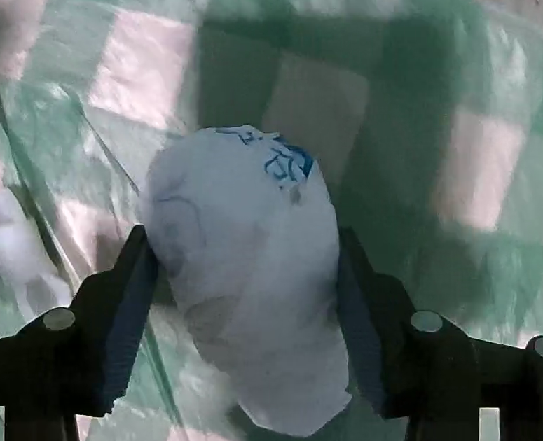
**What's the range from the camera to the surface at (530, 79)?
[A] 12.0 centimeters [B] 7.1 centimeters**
A

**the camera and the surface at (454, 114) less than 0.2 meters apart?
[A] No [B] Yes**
B

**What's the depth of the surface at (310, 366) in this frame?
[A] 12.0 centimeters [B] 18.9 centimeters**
A

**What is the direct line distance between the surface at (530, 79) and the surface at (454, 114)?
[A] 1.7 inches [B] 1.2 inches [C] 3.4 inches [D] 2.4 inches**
B

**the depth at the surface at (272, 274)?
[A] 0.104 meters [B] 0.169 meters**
A

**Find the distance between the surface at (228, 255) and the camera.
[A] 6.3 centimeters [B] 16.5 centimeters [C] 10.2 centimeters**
C

